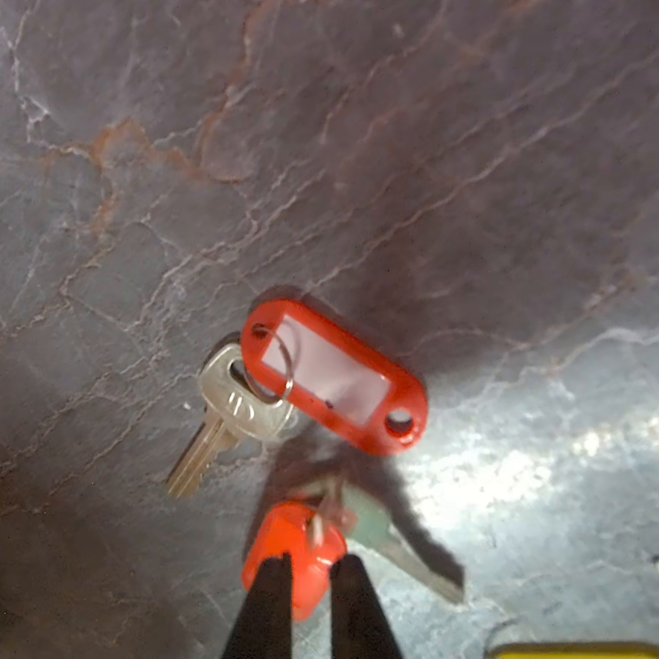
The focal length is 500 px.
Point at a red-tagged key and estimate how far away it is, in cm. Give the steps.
Position in the image: (354, 390)
Endpoints: (247, 321), (422, 434)
Apparent span = sqrt((422 - 247)^2 + (434 - 321)^2) = 208 px
Physical span ≈ 4.9 cm
Depth = focal length * physical span / apparent span = 500 * 4.9 / 208 = 11.8 cm
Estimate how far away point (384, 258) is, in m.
0.113
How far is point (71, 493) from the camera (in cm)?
15.9
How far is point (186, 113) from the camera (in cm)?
11.6
